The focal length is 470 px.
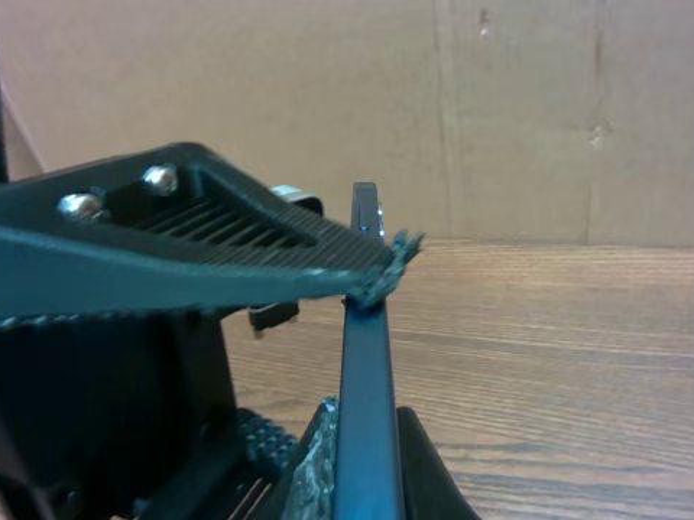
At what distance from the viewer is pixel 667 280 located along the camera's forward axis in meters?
0.406

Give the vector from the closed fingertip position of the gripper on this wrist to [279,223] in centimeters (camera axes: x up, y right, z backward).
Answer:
(4.3, -2.2, -1.2)

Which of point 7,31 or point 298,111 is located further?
point 7,31

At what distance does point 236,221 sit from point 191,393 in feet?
0.238

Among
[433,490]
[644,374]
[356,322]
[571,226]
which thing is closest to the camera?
[433,490]

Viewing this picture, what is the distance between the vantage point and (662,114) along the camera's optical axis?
1.282 feet

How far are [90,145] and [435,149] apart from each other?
20.47 inches

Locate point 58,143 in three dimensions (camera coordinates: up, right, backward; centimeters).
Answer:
(17.7, -43.5, -73.8)

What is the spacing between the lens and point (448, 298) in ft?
1.496

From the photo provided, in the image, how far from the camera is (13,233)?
0.283 ft

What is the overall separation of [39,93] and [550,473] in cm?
78.8

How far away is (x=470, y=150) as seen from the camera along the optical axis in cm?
48.1

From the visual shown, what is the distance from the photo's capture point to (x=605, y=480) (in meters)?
0.276

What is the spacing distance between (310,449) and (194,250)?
0.145 feet

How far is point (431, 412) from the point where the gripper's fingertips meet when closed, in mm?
273

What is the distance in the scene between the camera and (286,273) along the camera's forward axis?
8.8 centimetres

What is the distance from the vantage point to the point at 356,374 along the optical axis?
8.1cm

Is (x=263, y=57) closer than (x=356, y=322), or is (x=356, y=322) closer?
(x=356, y=322)

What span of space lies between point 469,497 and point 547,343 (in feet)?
0.494

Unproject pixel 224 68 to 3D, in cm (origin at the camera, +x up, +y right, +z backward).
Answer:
(22.0, -13.9, -54.8)

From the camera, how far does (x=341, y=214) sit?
1.946 feet

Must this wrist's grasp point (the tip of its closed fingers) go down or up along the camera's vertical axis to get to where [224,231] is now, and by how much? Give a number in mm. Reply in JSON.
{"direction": "up", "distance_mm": 41}

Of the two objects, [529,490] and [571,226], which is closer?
[529,490]

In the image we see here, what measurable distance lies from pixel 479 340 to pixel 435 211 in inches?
7.28

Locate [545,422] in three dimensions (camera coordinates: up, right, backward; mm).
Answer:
(-114, 139, -318)

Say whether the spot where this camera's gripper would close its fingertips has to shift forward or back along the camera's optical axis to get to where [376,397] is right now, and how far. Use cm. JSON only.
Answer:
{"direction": "back", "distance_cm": 1.8}

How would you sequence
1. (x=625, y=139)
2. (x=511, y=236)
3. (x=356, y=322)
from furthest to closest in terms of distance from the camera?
(x=511, y=236) > (x=625, y=139) > (x=356, y=322)
